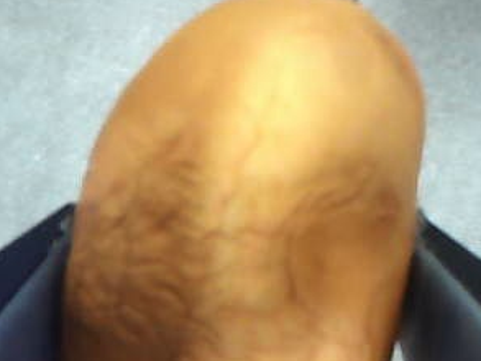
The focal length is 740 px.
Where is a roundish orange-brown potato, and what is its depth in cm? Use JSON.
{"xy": [248, 212], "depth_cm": 9.2}
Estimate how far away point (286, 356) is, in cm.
9.1
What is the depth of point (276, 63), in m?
0.098
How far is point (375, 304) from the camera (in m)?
0.099
